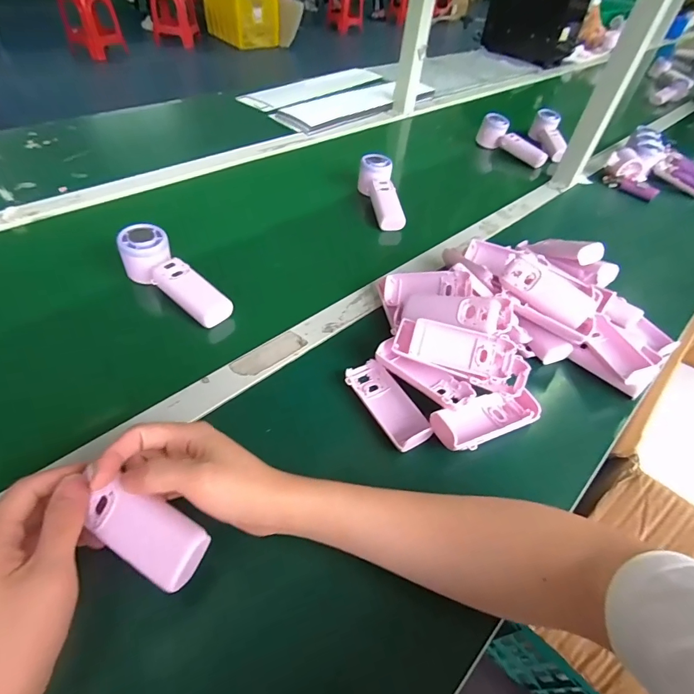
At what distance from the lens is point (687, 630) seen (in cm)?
21.0

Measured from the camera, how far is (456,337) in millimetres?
436

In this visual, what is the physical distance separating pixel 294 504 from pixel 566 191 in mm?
867

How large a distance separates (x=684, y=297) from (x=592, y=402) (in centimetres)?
36.8

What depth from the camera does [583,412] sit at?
0.489 metres

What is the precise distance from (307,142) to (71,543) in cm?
83.0

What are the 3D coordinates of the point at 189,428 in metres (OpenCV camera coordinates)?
(-0.121, 0.062, 0.312)

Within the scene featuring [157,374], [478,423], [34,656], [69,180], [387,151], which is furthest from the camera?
[387,151]

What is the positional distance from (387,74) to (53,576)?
4.498 feet

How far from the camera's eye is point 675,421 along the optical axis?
2.166 ft

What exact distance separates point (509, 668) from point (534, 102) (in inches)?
68.77

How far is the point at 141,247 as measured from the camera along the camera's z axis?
1.613 feet

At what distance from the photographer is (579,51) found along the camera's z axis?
5.161ft

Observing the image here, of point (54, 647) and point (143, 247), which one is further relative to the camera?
point (143, 247)

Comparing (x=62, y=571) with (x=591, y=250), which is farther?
(x=591, y=250)

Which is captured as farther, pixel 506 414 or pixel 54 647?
pixel 506 414

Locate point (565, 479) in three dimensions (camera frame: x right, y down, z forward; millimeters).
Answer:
(256, 155, 477)

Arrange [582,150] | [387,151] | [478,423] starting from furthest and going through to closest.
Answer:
[387,151] → [582,150] → [478,423]

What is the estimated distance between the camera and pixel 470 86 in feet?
3.959

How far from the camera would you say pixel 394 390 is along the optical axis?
0.437m

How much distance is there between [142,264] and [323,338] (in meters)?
0.236

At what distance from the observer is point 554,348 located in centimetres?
48.6

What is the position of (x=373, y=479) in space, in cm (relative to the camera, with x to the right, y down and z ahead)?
(2.7, 13.5, 41.4)
